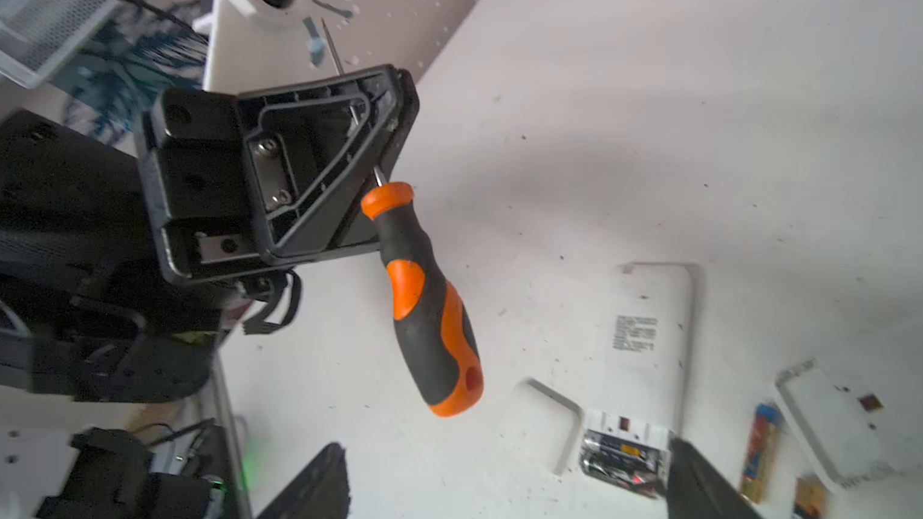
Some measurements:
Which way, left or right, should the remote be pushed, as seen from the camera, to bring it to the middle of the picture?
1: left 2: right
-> 1: left
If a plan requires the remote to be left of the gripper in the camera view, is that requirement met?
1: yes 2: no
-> 2: no
